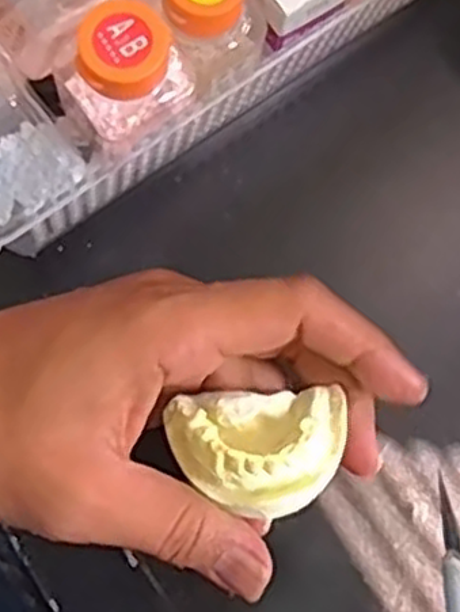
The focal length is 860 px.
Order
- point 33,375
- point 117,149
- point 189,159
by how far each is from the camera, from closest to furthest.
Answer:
point 33,375 → point 117,149 → point 189,159

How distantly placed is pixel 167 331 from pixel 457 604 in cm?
11.9

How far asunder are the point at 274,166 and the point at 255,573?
392 mm

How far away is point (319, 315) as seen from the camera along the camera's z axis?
0.274 meters

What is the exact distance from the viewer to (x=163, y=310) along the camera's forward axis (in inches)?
10.64

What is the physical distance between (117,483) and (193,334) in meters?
0.050

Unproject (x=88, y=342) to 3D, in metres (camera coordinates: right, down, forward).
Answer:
(-0.044, 0.011, 0.269)

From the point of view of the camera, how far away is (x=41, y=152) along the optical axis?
0.315 meters

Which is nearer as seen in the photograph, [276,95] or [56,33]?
[56,33]

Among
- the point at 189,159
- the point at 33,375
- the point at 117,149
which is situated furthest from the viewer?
the point at 189,159

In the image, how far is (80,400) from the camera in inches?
10.48

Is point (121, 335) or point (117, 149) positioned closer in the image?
point (121, 335)

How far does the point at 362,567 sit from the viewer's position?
1.093 ft

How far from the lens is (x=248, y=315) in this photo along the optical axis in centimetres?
27.2

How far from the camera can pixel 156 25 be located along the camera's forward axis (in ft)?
0.888

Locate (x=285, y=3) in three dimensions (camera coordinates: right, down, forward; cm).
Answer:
(2.2, -12.0, 32.9)

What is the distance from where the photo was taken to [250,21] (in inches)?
12.90

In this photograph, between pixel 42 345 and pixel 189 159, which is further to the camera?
pixel 189 159

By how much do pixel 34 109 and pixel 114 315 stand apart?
9.8cm

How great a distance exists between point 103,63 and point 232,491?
14.2 centimetres

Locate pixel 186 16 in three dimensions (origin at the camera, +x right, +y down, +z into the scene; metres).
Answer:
(-0.016, -0.104, 0.300)

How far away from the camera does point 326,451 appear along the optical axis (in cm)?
28.8

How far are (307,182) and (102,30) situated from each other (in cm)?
38.4
